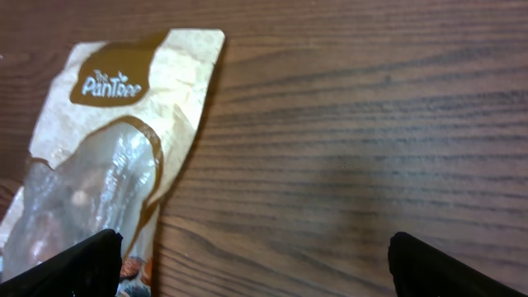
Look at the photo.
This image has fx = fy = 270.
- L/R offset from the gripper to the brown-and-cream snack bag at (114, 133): 9.7 cm to the left.
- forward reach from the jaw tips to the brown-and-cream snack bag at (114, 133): 8.9 cm.
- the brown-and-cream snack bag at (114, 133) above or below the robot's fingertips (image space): Above.
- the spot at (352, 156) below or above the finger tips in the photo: Above.
